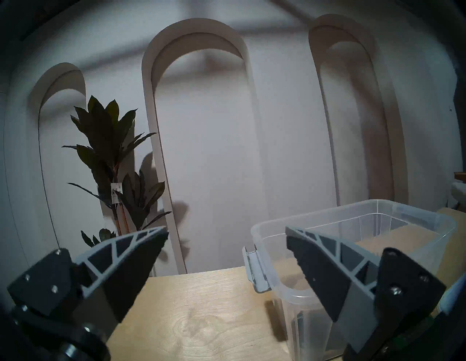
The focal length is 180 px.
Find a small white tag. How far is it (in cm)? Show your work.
Position in the image: (115, 186)
Edge pixels: (116, 182), (117, 203)
Size in pixels = √((117 − 116)² + (203 − 182)²) = 21 px
True size ≈ 12.6 cm
Depth = focal length × true size / size in pixels = 180 × 12.6 / 21 = 108.0 cm
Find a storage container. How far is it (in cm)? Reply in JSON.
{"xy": [376, 223], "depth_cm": 32.9}
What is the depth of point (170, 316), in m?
0.324
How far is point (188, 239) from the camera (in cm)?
150.2
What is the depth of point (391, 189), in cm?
155.3
